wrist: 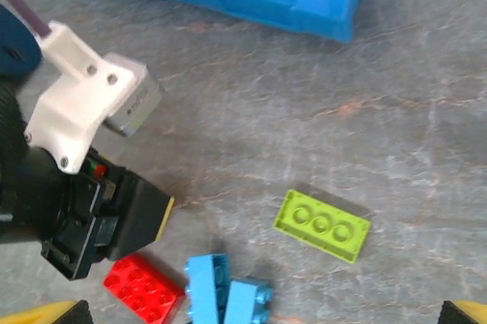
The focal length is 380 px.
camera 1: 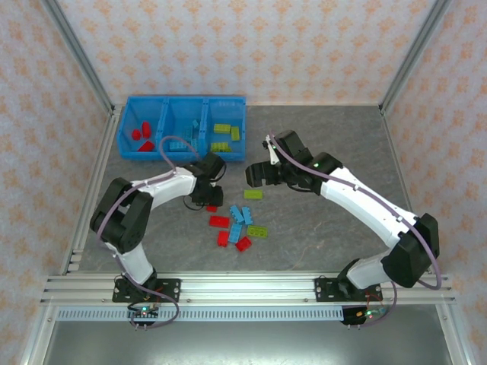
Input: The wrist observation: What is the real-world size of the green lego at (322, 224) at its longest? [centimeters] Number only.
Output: 6
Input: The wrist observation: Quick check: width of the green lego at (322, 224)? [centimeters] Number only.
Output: 3
